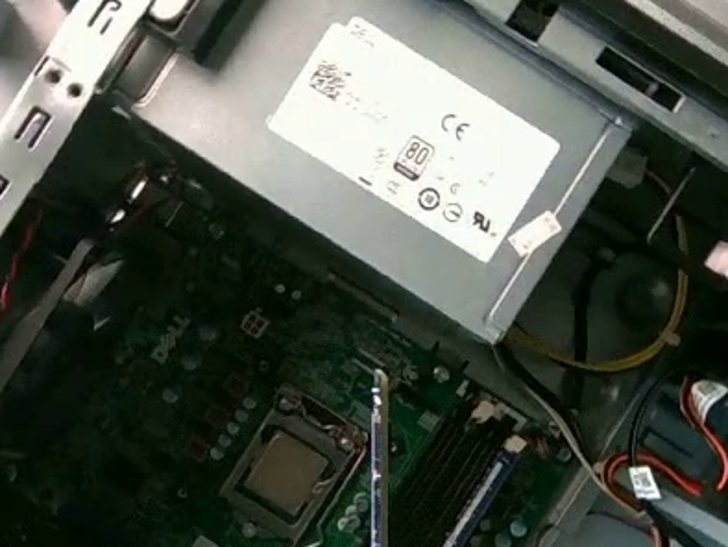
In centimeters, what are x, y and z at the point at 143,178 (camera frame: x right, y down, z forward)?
(-9.2, -3.9, 30.5)

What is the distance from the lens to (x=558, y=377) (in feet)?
1.22

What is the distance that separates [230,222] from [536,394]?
17.3 cm

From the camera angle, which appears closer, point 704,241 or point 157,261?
point 704,241

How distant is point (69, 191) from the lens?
237mm

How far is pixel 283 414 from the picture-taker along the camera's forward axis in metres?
0.35

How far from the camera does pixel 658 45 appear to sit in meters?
0.21

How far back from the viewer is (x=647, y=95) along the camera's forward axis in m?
0.22

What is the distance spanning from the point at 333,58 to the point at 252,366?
0.18 meters

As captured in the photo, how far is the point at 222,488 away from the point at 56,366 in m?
0.12

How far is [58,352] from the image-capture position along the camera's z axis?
0.819ft

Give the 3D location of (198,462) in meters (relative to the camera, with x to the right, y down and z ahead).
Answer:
(-0.082, 0.093, 0.353)

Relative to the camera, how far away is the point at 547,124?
0.23 metres

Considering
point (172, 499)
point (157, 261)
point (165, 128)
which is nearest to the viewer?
point (165, 128)

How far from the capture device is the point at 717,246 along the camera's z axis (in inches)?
9.14

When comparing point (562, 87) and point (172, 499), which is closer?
point (562, 87)

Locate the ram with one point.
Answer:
(381, 498)

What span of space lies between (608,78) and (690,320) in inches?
7.79
